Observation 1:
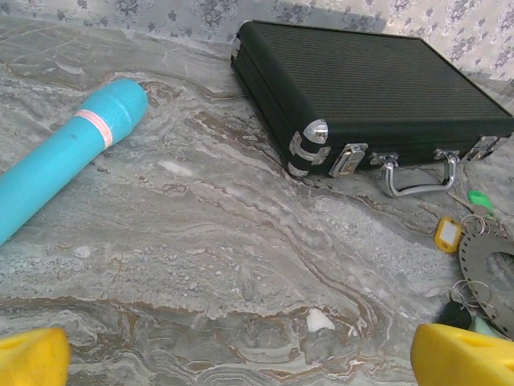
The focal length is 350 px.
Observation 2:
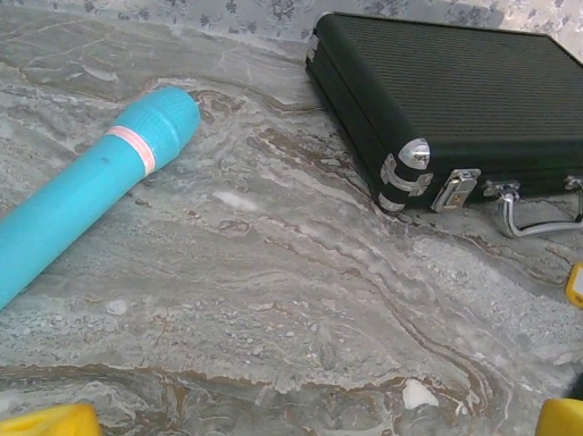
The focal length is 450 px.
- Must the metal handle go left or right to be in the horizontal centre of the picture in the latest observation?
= left
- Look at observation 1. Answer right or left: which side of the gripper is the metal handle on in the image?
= right
